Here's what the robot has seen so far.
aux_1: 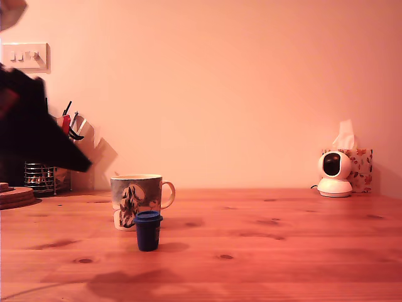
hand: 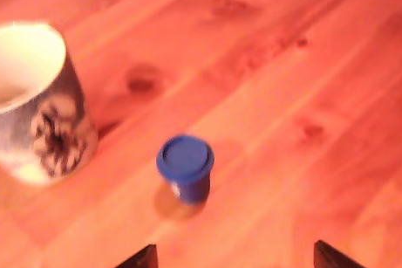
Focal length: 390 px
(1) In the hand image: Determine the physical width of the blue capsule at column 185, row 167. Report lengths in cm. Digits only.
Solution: 3.3
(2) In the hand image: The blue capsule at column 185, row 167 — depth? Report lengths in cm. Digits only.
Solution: 23.8
